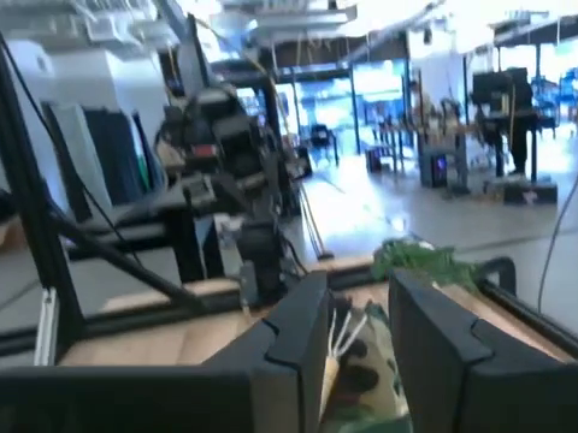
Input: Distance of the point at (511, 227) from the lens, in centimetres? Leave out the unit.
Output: 336.4
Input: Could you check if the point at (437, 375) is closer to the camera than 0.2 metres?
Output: Yes
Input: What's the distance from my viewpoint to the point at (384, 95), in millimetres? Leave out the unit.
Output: 5422
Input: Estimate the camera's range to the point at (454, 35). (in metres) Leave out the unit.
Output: 4.999
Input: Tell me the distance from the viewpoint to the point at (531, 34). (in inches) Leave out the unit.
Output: 180.2
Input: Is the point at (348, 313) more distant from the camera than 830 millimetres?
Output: No
